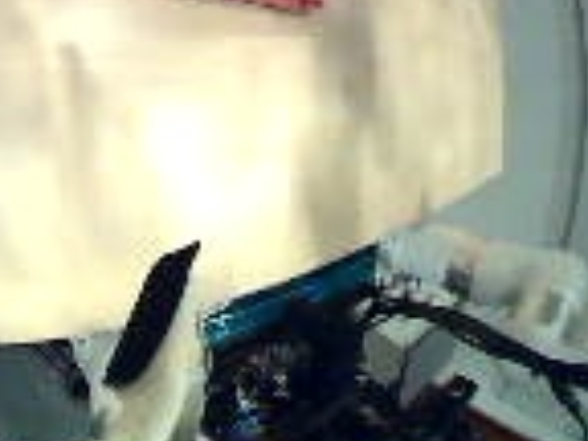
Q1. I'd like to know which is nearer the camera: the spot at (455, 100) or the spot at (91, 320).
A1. spot at (91, 320)

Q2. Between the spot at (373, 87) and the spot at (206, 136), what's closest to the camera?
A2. spot at (206, 136)

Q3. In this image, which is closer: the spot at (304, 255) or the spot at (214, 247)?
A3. spot at (214, 247)

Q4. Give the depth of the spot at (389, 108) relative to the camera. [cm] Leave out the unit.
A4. 39

